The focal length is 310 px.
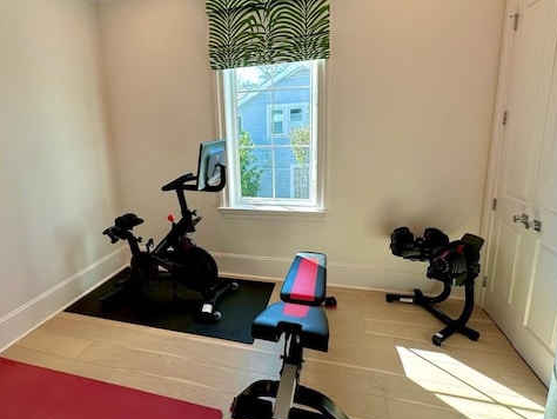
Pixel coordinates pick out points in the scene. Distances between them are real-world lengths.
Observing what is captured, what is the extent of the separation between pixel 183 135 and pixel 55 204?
4.04 ft

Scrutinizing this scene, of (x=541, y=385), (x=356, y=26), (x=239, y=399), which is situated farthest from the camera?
(x=356, y=26)

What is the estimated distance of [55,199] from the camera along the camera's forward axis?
2370mm

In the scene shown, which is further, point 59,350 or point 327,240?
point 327,240

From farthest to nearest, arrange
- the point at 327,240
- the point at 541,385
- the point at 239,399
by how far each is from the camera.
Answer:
the point at 327,240 > the point at 541,385 > the point at 239,399

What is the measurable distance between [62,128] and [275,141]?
1839 mm

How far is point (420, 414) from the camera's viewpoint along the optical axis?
1.71 meters

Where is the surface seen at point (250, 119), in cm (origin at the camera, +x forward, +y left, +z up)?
(278, 27, 83)

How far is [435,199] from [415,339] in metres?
1.05

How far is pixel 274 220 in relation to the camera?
2.87m

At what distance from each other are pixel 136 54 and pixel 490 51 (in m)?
2.83

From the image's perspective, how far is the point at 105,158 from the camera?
9.45 ft

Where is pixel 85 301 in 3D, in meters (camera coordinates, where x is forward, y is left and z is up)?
(2.58, 1.70, -0.80)

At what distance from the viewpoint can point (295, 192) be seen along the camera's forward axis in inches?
115

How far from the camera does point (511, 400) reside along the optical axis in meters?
1.84

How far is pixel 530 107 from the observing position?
6.62 feet

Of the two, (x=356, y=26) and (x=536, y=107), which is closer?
(x=536, y=107)

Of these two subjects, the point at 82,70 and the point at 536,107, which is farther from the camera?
the point at 82,70

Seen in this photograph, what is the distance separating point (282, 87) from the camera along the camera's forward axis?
2.66 meters

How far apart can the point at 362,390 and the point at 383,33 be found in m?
2.36

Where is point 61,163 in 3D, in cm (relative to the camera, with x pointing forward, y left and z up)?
(240, 184, 39)

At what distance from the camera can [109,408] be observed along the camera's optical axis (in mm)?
1627

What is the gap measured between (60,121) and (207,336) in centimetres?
209
